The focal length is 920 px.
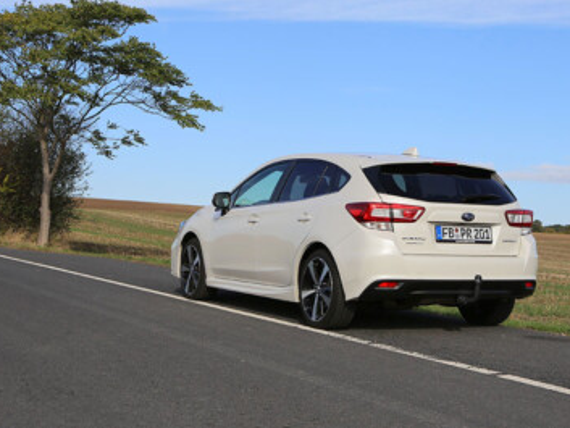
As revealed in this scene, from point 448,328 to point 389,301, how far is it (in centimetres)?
115

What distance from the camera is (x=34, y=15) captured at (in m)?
32.9

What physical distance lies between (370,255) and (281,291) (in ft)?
4.77

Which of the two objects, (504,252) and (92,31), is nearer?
(504,252)

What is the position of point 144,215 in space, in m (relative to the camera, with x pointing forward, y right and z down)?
(78.01, -11.76, 0.14)

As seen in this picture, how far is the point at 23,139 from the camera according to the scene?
115 ft

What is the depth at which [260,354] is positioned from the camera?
7111 mm

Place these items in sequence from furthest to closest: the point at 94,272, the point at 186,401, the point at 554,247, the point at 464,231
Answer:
the point at 554,247 → the point at 94,272 → the point at 464,231 → the point at 186,401

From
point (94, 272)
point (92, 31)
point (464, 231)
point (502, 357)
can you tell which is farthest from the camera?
point (92, 31)

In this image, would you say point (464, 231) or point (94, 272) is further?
point (94, 272)

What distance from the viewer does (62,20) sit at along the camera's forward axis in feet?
108

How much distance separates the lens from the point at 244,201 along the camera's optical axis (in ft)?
34.6

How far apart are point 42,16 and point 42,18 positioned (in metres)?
0.14

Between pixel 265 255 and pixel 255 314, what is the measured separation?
674 millimetres

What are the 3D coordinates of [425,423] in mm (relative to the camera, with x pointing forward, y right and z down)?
(4837, 747, 1118)

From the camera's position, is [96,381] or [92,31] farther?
[92,31]

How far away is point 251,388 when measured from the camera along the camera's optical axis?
19.0 feet

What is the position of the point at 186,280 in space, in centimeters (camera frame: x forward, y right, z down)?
(1146, -121, 82)

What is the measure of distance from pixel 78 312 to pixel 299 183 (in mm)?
2653

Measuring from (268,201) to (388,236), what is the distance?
2155mm

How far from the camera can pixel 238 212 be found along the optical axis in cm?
1042

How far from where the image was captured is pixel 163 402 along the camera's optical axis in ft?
17.6

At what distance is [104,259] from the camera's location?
65.9ft
